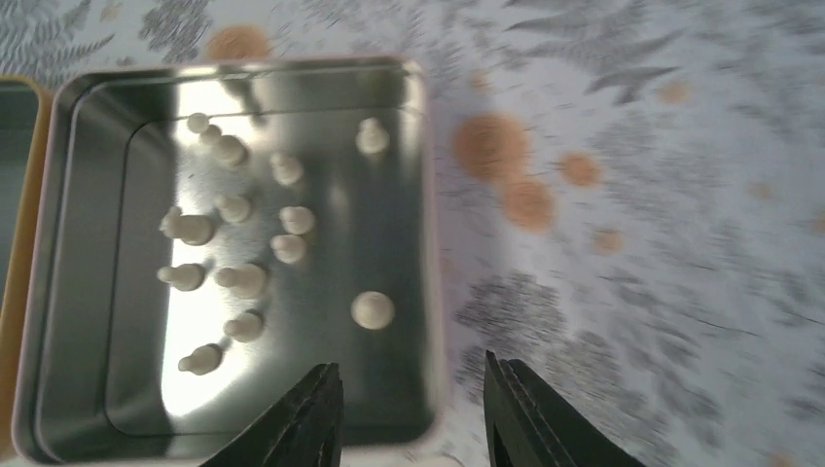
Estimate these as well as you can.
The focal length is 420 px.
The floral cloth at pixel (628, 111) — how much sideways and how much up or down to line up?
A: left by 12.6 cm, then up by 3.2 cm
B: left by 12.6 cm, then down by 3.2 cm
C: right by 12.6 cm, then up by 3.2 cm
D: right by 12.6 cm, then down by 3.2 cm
C
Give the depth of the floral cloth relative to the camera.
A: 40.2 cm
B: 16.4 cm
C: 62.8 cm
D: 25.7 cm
D
